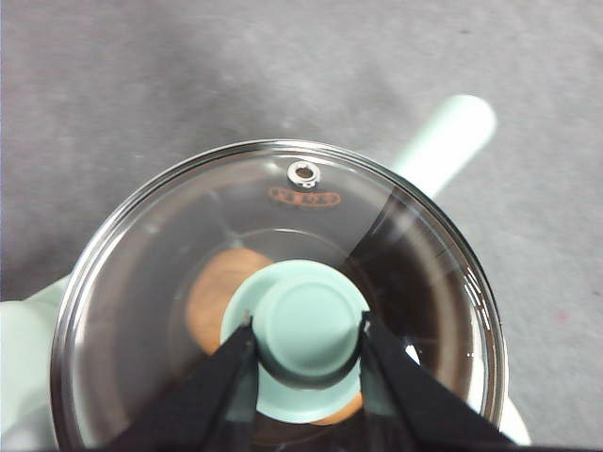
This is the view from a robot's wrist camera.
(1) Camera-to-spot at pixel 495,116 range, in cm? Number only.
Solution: 37.3
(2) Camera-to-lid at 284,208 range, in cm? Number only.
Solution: 18.3
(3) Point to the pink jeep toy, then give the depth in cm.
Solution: not in the image
